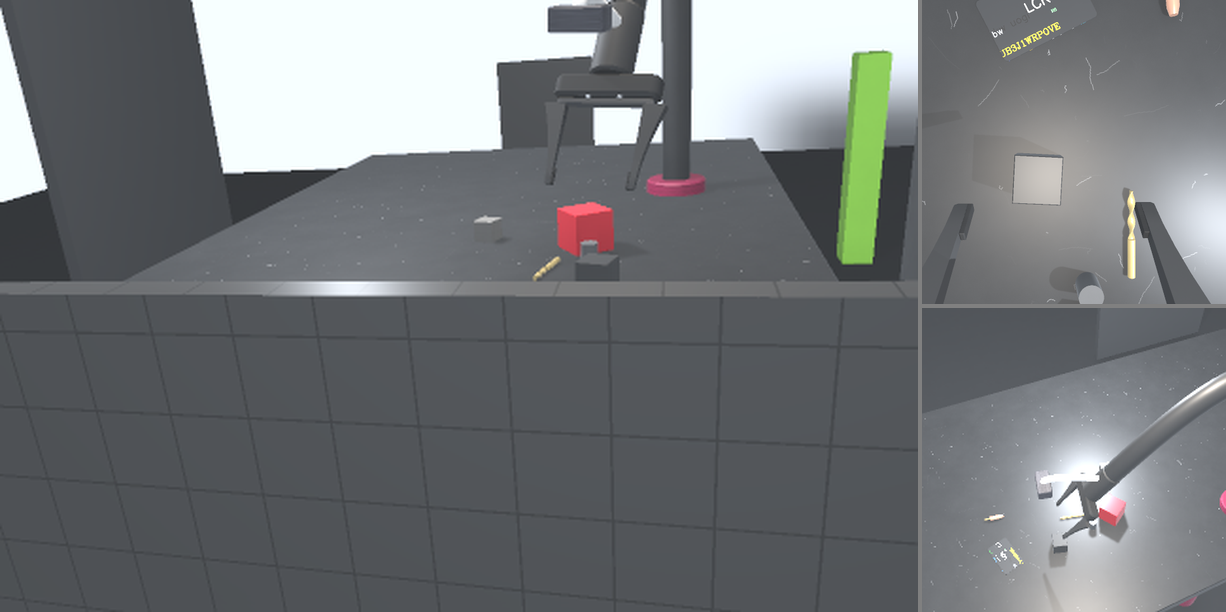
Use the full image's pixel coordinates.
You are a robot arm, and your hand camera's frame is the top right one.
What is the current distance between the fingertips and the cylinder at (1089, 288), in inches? 4.9 inches.
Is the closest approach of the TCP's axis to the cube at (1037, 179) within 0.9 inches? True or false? False.
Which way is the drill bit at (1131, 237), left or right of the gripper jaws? Right.
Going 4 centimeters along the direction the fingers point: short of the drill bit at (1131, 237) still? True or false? True.
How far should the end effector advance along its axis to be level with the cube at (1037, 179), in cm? 6.4 centimeters.
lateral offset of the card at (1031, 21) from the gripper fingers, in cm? 1.8 centimeters to the left.
